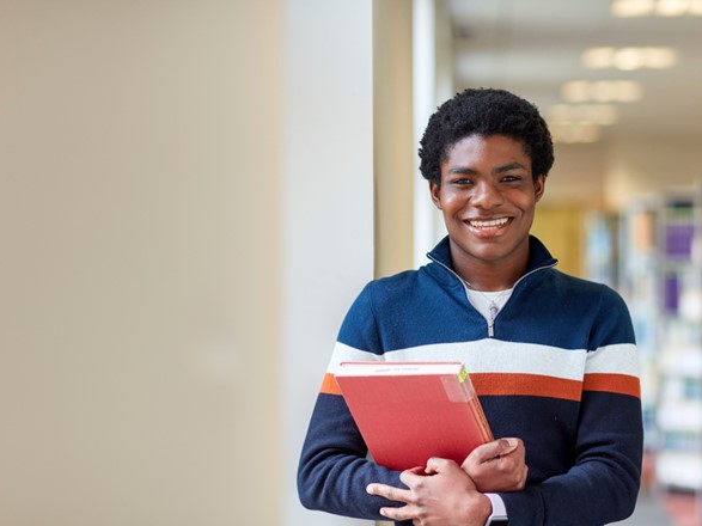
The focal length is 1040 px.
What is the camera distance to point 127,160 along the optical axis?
1.85 m

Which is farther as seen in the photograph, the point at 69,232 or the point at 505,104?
the point at 69,232

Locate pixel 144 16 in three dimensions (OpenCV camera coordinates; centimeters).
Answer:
(-37, -44, 185)

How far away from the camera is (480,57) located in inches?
245

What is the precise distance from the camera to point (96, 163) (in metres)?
1.83

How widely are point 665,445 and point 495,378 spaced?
6157 millimetres

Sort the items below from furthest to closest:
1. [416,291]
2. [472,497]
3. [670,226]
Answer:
[670,226], [416,291], [472,497]

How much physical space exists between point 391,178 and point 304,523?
0.71m

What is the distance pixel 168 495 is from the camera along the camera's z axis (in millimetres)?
1861

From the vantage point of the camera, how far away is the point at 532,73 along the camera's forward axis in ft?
22.6

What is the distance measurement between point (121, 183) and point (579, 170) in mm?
9913

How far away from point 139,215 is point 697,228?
507 centimetres

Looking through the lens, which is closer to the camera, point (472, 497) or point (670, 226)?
point (472, 497)

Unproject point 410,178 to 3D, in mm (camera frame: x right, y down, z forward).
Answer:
(147, -207, 2564)

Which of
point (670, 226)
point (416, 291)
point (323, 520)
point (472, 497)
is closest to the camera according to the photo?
point (472, 497)

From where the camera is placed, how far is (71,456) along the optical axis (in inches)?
71.6

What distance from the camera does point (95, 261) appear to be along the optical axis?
1.83 m

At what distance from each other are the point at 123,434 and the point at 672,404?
592cm

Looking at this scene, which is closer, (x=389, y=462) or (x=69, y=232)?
(x=389, y=462)

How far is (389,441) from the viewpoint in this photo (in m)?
1.42

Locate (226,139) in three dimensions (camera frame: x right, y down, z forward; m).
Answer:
(-0.23, -0.22, 1.89)

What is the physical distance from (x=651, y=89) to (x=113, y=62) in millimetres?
6447

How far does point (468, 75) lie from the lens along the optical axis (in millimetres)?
6804
